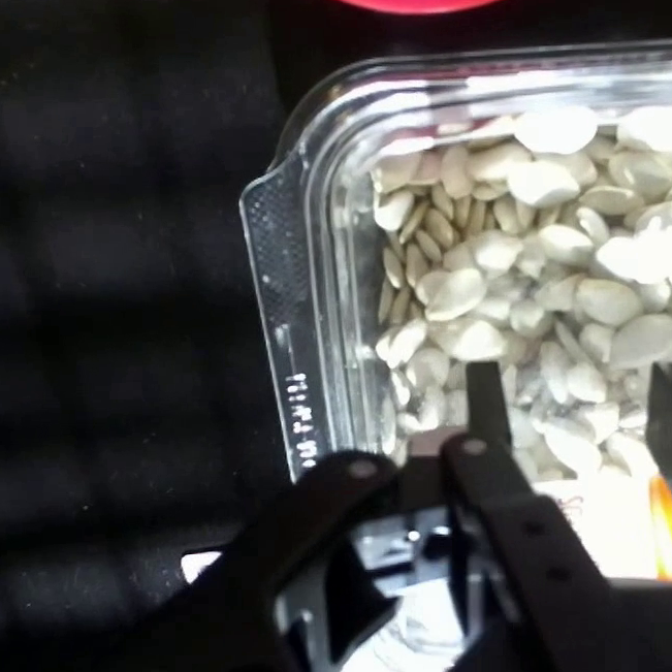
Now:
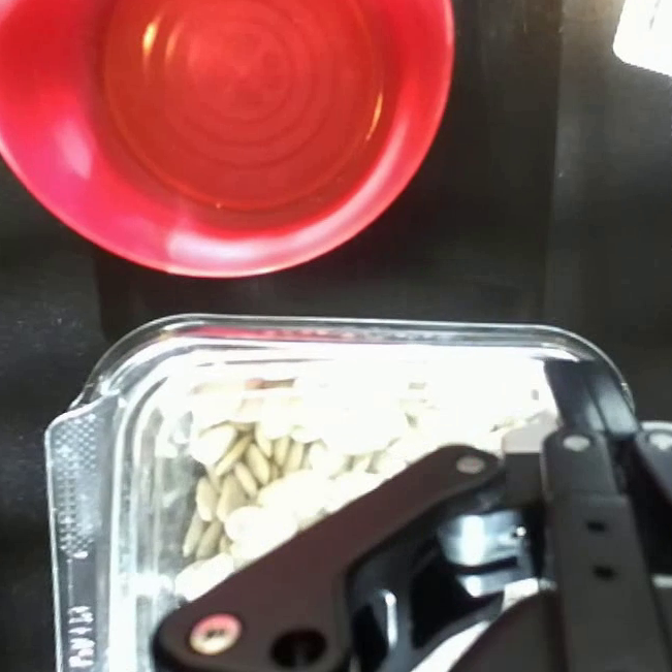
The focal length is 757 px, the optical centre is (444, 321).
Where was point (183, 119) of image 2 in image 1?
out of view
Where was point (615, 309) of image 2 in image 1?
out of view
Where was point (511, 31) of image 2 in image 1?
out of view
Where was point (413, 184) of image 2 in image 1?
out of view
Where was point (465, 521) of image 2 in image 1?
moved
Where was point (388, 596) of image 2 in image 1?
on the gripper
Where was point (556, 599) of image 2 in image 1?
on the gripper
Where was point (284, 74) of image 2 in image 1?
out of view
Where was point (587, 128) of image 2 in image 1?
out of view
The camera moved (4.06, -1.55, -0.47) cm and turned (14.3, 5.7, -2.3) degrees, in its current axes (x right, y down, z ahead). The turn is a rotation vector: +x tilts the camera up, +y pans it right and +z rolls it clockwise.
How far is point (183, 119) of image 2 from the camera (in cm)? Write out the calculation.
In image 1: out of view, so can't triangulate
Depth ≈ 23.6 cm
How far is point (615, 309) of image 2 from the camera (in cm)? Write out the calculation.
In image 1: out of view, so can't triangulate
Depth ≈ 26.2 cm
